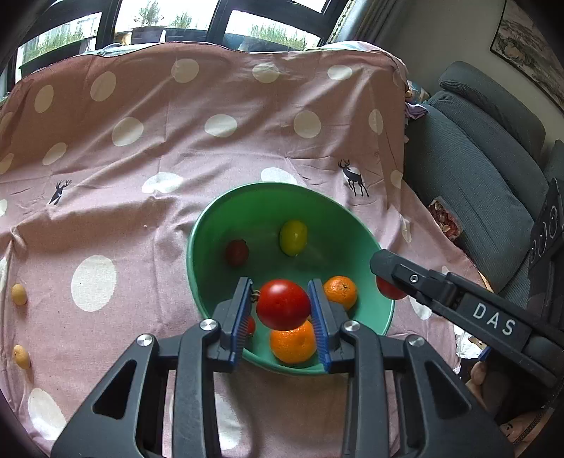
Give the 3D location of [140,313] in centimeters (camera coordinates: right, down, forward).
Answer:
(-13.9, 8.1, 16.7)

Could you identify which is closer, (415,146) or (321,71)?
(321,71)

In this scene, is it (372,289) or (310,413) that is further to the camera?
(372,289)

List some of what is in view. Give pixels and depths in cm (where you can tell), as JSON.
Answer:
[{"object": "grey sofa", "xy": [493, 169]}, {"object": "yellow-green fruit", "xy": [294, 237], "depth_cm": 26.8}, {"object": "green bowl", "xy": [212, 226], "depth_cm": 20.6}, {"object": "red tomato", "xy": [283, 304], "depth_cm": 10.3}]

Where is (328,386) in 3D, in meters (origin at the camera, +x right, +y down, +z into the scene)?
(0.048, 0.163, 0.180)

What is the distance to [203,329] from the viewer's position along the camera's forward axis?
72 millimetres

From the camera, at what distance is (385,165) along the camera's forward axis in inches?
20.49

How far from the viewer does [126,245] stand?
0.208 metres

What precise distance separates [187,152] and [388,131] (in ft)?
1.666

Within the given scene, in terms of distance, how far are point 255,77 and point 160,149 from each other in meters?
0.290

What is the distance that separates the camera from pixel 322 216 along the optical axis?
27.1cm

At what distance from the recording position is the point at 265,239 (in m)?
0.277

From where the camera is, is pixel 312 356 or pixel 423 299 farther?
pixel 312 356

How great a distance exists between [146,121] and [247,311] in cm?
43.1

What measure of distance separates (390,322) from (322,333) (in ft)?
0.438

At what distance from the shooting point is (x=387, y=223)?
0.439 m

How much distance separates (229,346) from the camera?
6.9 cm

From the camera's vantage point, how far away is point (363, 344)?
64mm
